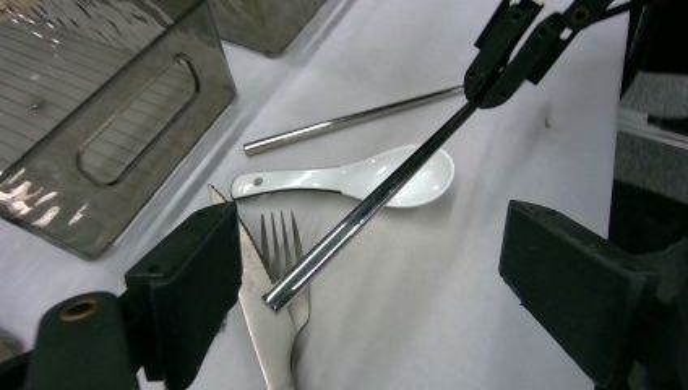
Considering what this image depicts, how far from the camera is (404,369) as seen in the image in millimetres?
171

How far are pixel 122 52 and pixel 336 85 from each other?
7.12 inches

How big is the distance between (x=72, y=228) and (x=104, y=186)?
0.083 ft

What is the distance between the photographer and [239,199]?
0.706ft

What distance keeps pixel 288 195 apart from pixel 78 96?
0.19 meters

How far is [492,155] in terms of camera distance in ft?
0.77

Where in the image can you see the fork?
(283, 268)

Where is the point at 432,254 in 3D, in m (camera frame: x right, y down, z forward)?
(0.050, 0.034, 0.201)

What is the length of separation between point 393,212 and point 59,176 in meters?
0.17

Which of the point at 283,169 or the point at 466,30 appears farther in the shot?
the point at 466,30

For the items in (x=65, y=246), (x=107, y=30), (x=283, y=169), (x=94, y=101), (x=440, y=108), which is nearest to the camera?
(x=94, y=101)

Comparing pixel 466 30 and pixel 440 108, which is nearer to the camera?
pixel 440 108

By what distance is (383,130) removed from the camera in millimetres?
247

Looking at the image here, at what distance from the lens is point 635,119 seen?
1.02m

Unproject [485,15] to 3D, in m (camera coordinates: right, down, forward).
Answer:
(0.127, -0.160, 0.312)

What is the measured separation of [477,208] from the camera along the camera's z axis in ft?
0.71

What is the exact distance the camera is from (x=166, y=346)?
65 millimetres

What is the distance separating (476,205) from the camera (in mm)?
216
